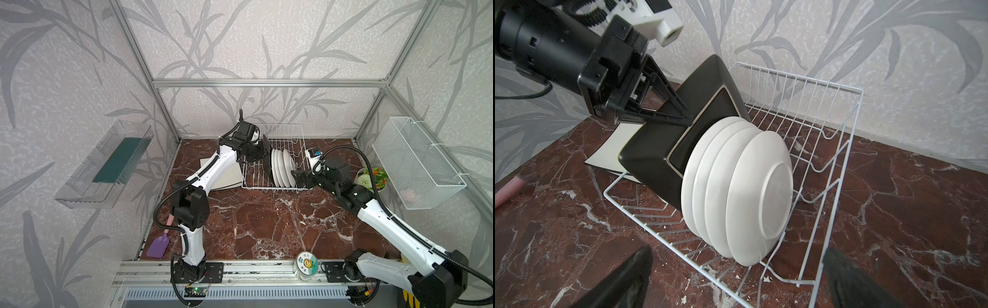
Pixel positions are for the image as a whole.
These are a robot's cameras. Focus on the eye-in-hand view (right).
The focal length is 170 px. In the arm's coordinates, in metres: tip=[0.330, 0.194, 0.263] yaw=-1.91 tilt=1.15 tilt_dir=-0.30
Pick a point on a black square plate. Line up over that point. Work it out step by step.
Black square plate: pixel (654, 157)
Where the gripper would land: (745, 289)
Error right in the image ≈ -0.089 m
Error up in the image ≈ 0.100 m
Image right, in the arm's axes = (cos(yaw), sin(yaw)) = (cos(-1.91), sin(-1.91)) = (-0.333, -0.943)
Image up, in the arm's axes = (-sin(yaw), cos(yaw)) = (0.943, -0.333)
Move = error right × image right + error up × image up = -0.089 × (-0.333, -0.943) + 0.100 × (0.943, -0.333) = (0.124, 0.051) m
Target = tip + move = (0.330, 0.194) + (0.124, 0.051) = (0.454, 0.245) m
Distance to move = √(0.124² + 0.051²) = 0.134 m
Lined up already (within 0.02 m)? 0.134 ≥ 0.02, so no
